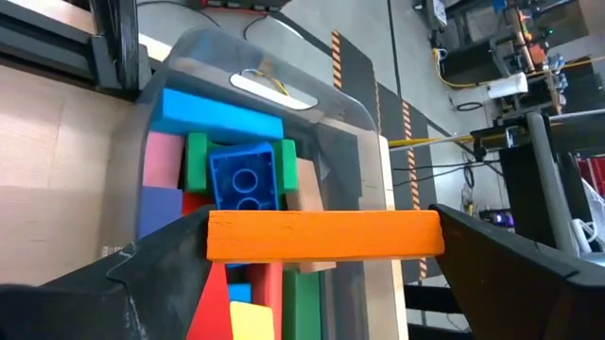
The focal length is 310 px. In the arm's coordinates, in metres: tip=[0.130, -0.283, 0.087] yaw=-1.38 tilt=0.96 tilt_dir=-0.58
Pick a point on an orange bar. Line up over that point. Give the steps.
Orange bar: at (325, 235)
Going straight down, the gripper lands at: (330, 220)
Gap right in the picture ≈ -0.015 m
Gap up in the picture ≈ -0.006 m
Picture right, in the arm's axes = (cos(yaw), sin(yaw)) = (cos(-1.38), sin(-1.38)) = (0.190, -0.982)
Picture up, in the arm's axes = (-sin(yaw), cos(yaw)) = (0.982, 0.190)
Move = gap right × picture right + gap up × picture up = -0.015 × (0.190, -0.982) + (-0.006) × (0.982, 0.190) = (-0.009, 0.014) m
Target = tip + move = (0.130, -0.283) + (-0.009, 0.014) = (0.121, -0.269) m
Distance to move = √((-0.009)² + 0.014²) = 0.017 m
Lined up already (within 0.02 m)? 0.017 < 0.02, so yes
